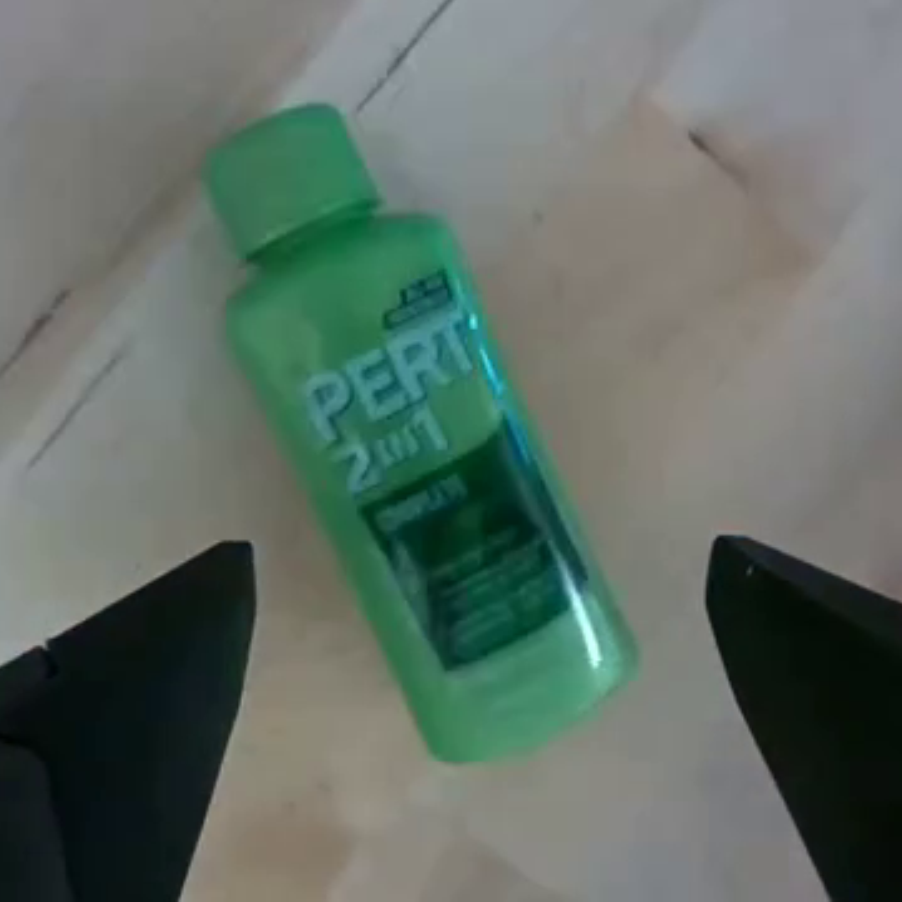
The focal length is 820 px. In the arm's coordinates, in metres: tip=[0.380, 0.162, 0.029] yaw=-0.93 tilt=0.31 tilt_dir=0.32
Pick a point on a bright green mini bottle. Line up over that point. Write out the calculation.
Bright green mini bottle: at (413, 541)
Where the gripper would land: (490, 572)
Offset right in the image ~ -0.011 m
Offset up in the image ~ 0.005 m
Image right, in the arm's axes = (cos(yaw), sin(yaw)) = (cos(-0.93), sin(-0.93)) = (0.598, -0.802)
Image up, in the arm's axes = (-sin(yaw), cos(yaw)) = (0.802, 0.598)
Move = offset right * image right + offset up * image up = -0.011 * (0.598, -0.802) + 0.005 * (0.802, 0.598) = (-0.003, 0.012) m
Goal = tip + move = (0.380, 0.162) + (-0.003, 0.012) = (0.377, 0.174) m
Distance to move = sqrt((-0.003)**2 + 0.012**2) = 0.012 m
Lined up already (within 0.02 m)? 0.012 < 0.02, so yes
